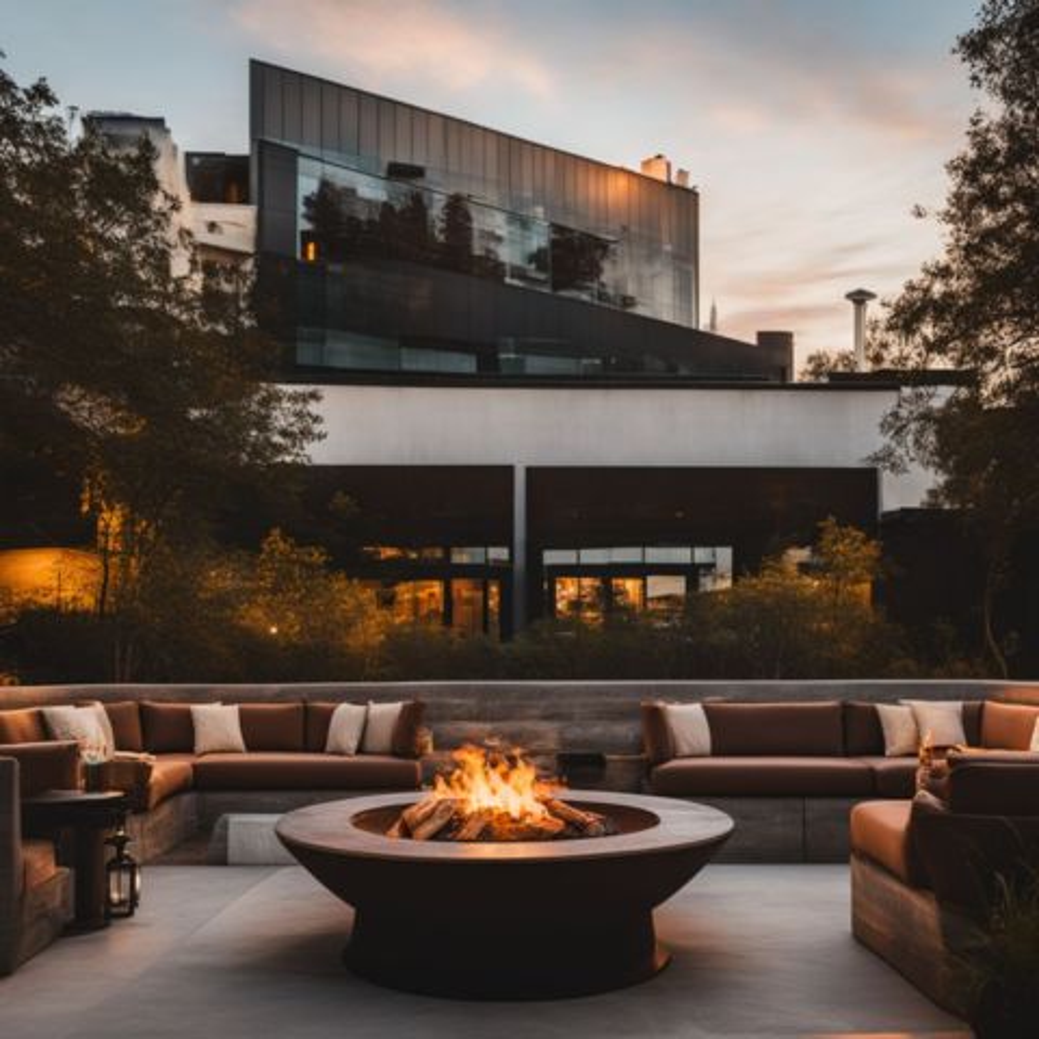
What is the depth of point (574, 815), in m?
5.832
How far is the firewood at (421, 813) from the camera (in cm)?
588.3
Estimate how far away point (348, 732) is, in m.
9.062
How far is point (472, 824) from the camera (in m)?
5.621
